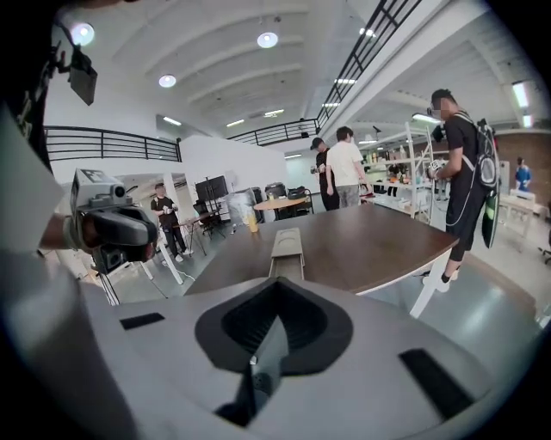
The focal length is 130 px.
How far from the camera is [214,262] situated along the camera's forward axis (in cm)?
62.5

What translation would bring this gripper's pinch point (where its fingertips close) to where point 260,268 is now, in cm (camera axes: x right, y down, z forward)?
(-6.5, 17.0, 41.5)

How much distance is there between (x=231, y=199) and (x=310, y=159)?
5042 mm

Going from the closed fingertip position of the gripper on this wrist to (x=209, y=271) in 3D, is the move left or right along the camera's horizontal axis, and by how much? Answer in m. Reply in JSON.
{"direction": "left", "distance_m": 0.319}

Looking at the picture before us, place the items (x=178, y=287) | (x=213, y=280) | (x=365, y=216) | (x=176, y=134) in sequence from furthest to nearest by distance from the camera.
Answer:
(x=176, y=134)
(x=178, y=287)
(x=365, y=216)
(x=213, y=280)

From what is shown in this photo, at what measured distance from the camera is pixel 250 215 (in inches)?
36.28

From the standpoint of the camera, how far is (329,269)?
43.1 centimetres

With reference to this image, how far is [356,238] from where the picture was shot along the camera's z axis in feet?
1.884

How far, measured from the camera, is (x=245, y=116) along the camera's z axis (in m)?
6.758

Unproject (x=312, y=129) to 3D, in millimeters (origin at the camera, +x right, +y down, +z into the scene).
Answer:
(1778, -4346, 5694)

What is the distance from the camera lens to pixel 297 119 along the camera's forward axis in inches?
308.99

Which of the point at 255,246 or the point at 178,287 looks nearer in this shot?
the point at 255,246

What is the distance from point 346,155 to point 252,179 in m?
3.379

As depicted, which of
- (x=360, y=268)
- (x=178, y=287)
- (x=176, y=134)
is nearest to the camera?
(x=360, y=268)

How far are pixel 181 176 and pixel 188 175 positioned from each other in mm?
811

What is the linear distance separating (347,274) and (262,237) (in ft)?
1.832

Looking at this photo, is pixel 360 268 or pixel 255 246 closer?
pixel 360 268

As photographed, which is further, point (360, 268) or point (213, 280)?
point (213, 280)

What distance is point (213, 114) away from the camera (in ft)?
18.879

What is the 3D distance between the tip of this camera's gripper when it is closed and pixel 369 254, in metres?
0.509

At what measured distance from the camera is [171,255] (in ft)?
8.725

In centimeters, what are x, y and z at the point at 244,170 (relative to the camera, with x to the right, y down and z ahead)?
(-112.4, -156.2, 427.2)

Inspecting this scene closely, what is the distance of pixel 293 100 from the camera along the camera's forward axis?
5.868m

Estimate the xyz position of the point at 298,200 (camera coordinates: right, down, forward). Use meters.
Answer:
(0.330, -0.239, 2.028)

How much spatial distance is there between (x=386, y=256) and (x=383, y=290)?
14.5 centimetres

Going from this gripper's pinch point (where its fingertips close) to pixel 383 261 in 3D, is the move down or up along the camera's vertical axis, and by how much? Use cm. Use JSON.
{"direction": "down", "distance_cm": 11.6}

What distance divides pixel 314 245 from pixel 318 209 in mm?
3693
